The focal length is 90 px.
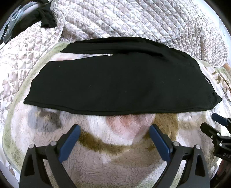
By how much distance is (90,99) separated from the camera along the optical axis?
13.5 cm

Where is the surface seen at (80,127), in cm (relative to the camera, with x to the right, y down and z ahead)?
(-4.8, 4.1, 11.7)

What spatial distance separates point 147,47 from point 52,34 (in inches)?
16.19

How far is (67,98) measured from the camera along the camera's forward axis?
0.13m

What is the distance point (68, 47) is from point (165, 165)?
0.43 metres

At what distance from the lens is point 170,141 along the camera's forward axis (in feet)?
0.23

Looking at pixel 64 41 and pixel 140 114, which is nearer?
pixel 140 114

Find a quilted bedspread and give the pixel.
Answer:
[130, 18]

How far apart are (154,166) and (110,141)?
6.8 centimetres

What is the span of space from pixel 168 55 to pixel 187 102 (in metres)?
0.21

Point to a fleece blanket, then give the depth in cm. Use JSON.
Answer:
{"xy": [118, 156], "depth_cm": 9.2}

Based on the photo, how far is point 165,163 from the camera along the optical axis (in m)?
0.08

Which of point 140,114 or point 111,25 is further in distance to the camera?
point 111,25

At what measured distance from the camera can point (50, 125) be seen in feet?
0.34

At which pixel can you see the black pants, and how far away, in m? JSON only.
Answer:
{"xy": [118, 81], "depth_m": 0.157}

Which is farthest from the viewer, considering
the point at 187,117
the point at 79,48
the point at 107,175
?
the point at 79,48

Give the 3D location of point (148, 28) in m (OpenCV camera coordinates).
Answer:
(0.163, -0.333, 0.296)

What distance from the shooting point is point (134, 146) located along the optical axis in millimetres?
101

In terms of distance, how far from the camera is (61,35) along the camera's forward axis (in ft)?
0.91

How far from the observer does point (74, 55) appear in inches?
9.71
